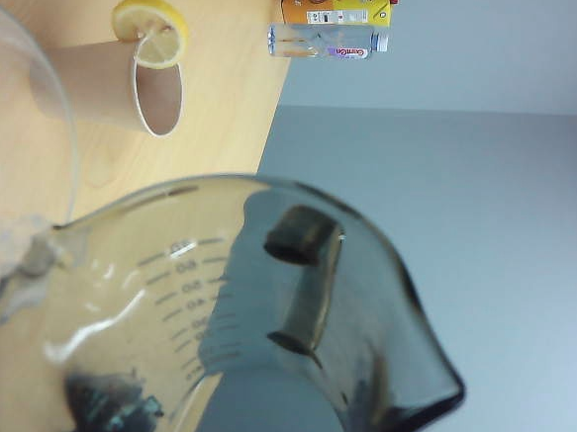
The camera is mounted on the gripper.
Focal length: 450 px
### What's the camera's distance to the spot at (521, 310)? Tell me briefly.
About 1.70 m from the camera.

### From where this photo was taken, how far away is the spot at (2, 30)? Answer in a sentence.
That's 0.31 m.

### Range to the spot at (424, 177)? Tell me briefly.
2.29 m from the camera.

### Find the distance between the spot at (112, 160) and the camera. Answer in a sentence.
The spot at (112, 160) sits about 0.45 m away.

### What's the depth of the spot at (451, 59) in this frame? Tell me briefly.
Close to 2.22 m.

